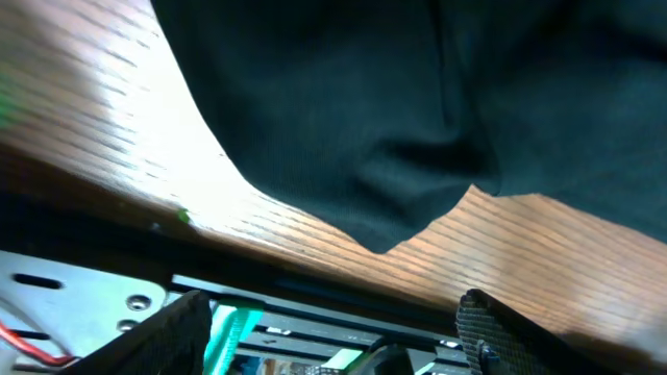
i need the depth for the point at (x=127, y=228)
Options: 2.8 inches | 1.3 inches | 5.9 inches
5.9 inches
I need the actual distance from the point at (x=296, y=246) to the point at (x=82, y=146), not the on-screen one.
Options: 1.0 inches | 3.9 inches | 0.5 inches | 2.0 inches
3.9 inches
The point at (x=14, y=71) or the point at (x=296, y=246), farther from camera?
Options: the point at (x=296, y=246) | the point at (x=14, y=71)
the point at (x=296, y=246)
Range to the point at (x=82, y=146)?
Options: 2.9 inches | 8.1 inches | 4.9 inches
4.9 inches
